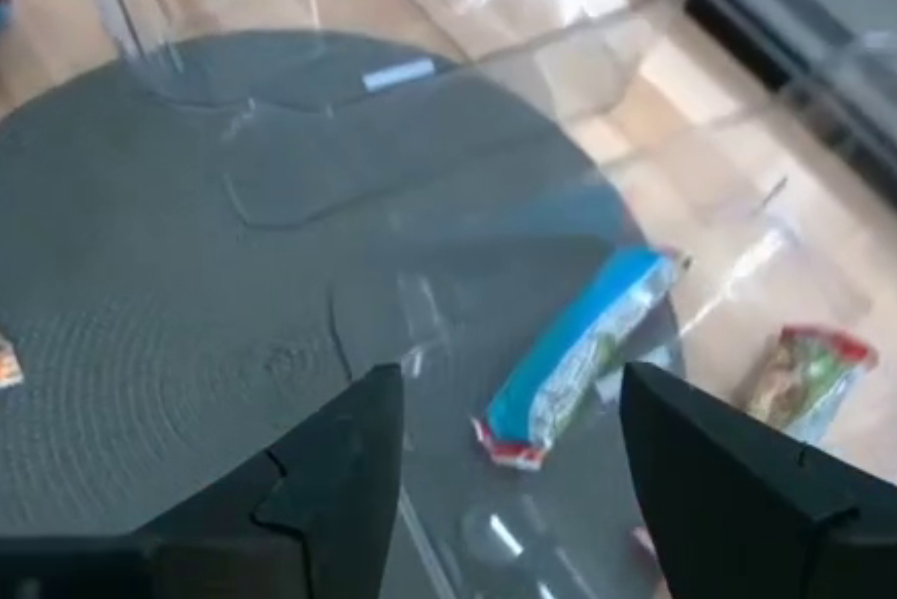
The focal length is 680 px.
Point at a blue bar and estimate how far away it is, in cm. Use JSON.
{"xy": [581, 355], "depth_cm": 28.1}
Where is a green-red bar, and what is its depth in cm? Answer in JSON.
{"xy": [805, 381], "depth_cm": 28.6}
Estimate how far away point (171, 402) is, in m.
0.286
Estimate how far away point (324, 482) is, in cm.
6.7
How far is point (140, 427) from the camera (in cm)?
28.1
